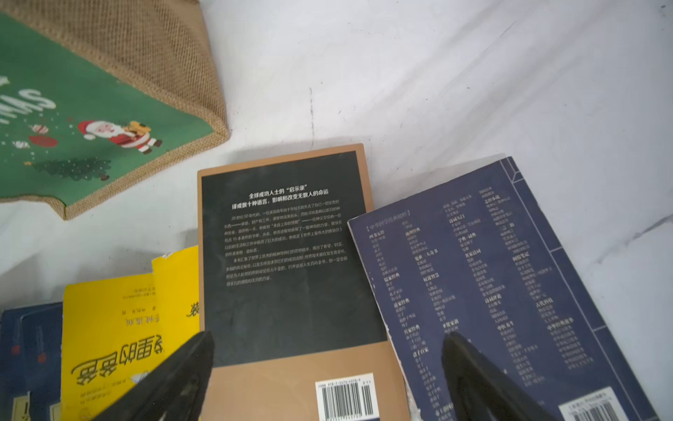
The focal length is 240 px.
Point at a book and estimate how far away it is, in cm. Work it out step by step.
Pixel: (468, 266)
Endpoints: (399, 360), (584, 287)
Apparent size = √((584 - 399)² + (360 - 287)²) = 199 px
Real size ≈ 12.9 cm
Distance = focal length · real size / apparent size = 240 · 12.9 / 199 = 15.6 cm
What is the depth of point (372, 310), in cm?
17.3
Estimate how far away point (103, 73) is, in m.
0.157
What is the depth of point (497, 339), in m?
0.158
